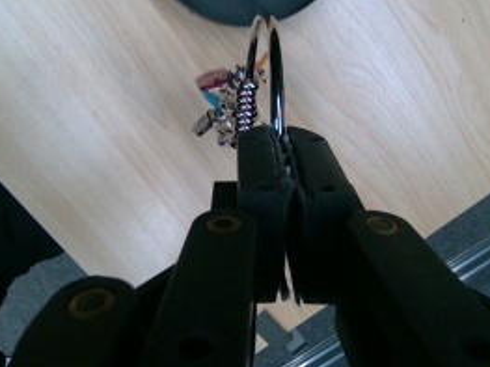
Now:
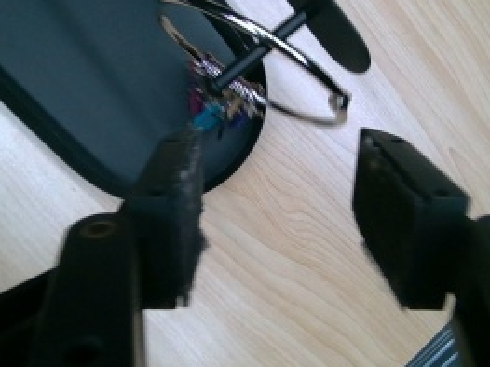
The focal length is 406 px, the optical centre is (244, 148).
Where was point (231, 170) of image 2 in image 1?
[299, 7]
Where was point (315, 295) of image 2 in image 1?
[360, 152]
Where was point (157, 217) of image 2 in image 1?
on the gripper
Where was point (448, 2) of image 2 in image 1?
out of view
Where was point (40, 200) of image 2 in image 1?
[113, 12]
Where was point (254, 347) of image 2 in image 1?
hidden
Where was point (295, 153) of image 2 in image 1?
[365, 6]
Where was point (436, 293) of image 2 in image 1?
on the gripper
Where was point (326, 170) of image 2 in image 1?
[392, 29]
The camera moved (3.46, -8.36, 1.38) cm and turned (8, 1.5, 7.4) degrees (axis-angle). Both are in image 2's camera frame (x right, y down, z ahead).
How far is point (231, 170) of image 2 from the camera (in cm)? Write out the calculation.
In image 1: (299, 7)
Lens distortion: small
Corrected for the turn = (299, 7) rotated by (-8, -1.5, -7.4) degrees = (272, 63)
Disparity in y = 63 − 170 = -107 px
Pixels from centre = 63 − 148 = -85 px
Depth = (focal length × move down − pixels from centre × move ahead) ÷ disparity = (406 × (-8.36) − (-85) × 1.38) ÷ (-107) = (-3394.16 − (-117.3)) ÷ (-107) = -3276.86 ÷ (-107) = 30.6 cm
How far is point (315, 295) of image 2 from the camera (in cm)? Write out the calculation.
In image 1: (360, 152)
Lens distortion: small
Corrected for the turn = (360, 152) rotated by (-8, -1.5, -7.4) degrees = (353, 194)
Disparity in y = 194 − 295 = -101 px
Pixels from centre = 194 − 148 = 46 px
Depth = (focal length × move down − pixels from centre × move ahead) ÷ disparity = (406 × (-8.36) − 46 × 1.38) ÷ (-101) = (-3394.16 − 63.48) ÷ (-101) = -3457.64 ÷ (-101) = 34.2 cm
